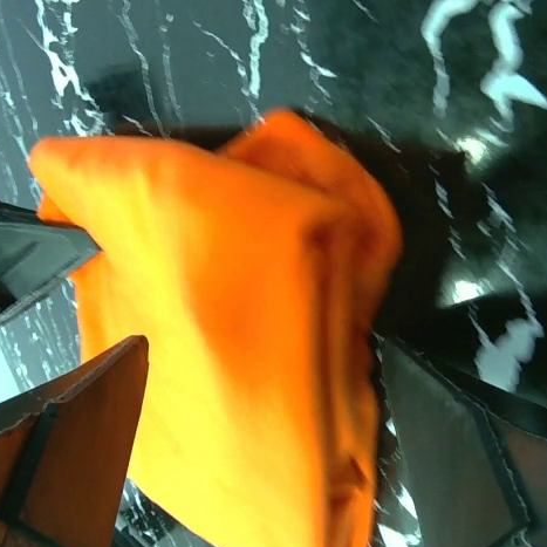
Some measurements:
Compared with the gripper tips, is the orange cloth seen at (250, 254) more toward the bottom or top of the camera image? top
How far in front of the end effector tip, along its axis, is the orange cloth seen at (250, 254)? 21 mm
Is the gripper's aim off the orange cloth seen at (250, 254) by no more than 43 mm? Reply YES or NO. YES
